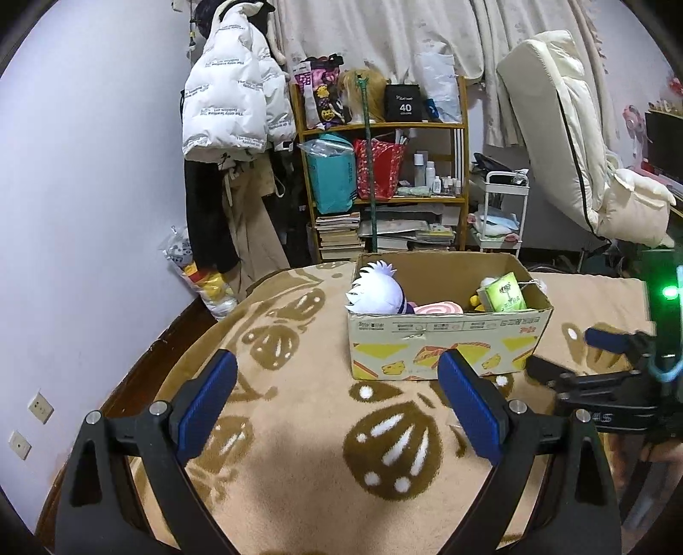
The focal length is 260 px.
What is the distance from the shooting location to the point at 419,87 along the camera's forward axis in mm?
854

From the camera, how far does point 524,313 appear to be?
235 mm

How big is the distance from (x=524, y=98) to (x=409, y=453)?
1227mm

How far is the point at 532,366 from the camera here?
0.15 meters

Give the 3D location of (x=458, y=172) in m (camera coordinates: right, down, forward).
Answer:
(0.593, -0.523, 1.128)

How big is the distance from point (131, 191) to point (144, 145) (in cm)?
21.3

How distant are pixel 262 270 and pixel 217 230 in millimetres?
301

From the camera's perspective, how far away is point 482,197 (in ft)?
3.30

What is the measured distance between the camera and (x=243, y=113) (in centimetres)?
66.1

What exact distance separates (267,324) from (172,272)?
0.86m

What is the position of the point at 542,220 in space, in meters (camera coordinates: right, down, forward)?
(1.208, -0.345, 1.183)

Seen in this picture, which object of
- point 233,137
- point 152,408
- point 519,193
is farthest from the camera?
point 519,193

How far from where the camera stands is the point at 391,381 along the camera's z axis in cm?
31.6

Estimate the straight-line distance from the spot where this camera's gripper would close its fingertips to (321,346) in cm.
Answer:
27.1

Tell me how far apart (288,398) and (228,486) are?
0.14 metres

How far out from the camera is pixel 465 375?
3.41 inches

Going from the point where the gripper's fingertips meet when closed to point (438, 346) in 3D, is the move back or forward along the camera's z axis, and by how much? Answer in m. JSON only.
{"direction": "forward", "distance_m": 0.142}

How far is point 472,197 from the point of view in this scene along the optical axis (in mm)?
1025

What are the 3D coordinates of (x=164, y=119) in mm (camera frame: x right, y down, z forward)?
(-793, -728, 843)

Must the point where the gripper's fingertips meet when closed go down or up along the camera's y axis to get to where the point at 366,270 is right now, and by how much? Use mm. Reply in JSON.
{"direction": "up", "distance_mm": 43}

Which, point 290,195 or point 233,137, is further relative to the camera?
point 290,195

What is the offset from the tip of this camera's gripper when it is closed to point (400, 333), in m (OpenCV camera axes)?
(0.066, 0.023, 0.138)

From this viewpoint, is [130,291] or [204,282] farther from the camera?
[204,282]

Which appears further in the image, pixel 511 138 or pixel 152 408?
pixel 511 138

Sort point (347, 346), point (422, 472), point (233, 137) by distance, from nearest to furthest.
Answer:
point (422, 472), point (347, 346), point (233, 137)

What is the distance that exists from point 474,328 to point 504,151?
4.246 feet

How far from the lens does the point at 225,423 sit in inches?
11.19
